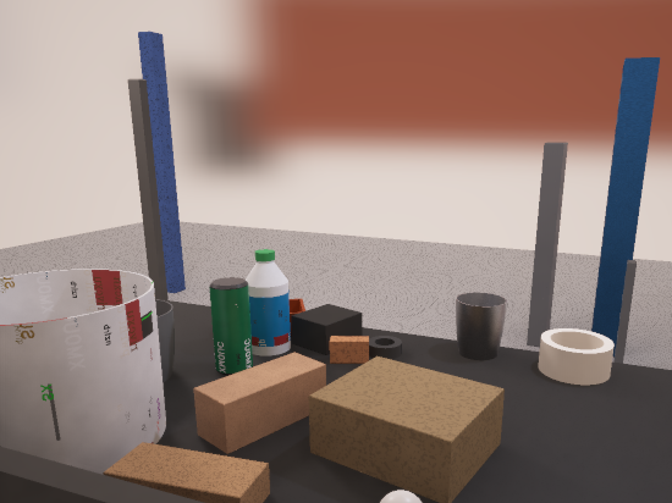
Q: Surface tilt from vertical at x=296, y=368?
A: About 89 degrees
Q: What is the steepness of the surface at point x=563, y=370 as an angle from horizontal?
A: About 90 degrees
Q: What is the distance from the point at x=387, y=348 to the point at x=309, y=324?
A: About 132 mm
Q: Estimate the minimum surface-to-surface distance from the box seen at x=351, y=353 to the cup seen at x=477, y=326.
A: About 140 mm
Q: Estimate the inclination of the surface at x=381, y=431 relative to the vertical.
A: About 0 degrees
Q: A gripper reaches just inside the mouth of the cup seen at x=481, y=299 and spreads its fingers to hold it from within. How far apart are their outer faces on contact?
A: About 75 mm
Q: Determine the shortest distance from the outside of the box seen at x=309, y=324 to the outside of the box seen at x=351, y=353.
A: About 12 mm
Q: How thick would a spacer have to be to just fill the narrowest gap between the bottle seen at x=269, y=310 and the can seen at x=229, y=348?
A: About 32 mm
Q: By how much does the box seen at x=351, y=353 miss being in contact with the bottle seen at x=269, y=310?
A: About 77 mm
